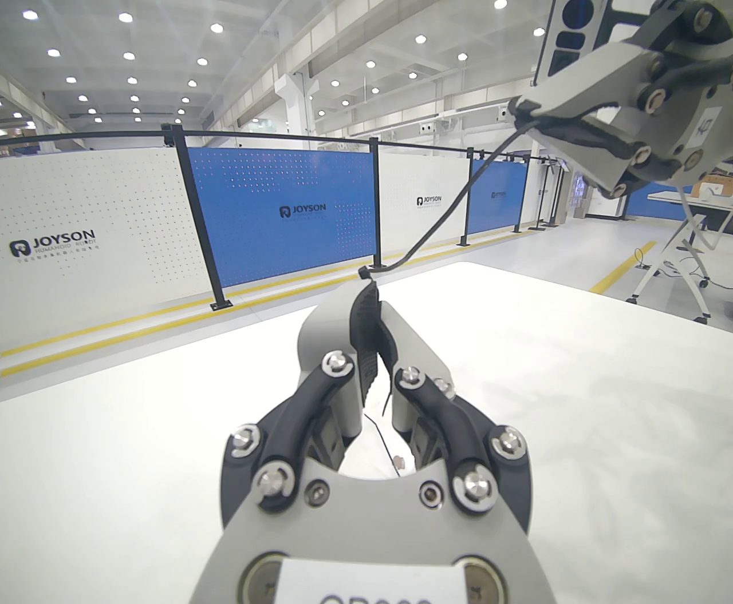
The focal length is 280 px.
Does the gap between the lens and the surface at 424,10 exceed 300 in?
no

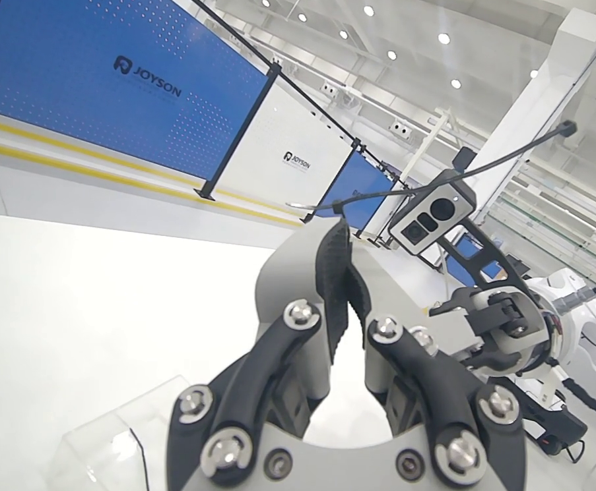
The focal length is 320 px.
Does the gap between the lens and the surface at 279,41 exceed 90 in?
yes

